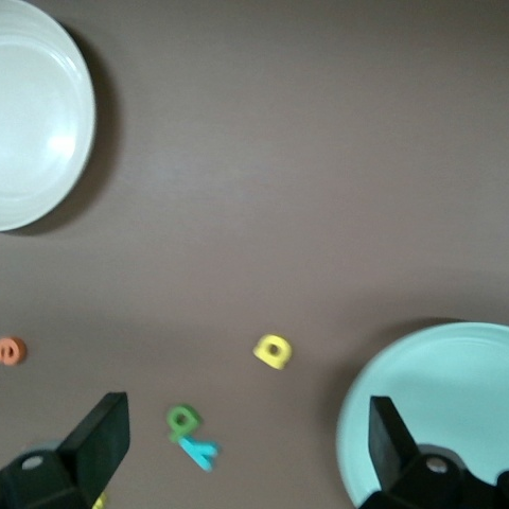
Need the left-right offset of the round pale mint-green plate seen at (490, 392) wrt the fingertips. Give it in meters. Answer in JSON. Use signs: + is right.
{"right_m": 0.181}
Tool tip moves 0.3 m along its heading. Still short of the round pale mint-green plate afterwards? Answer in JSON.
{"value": false}
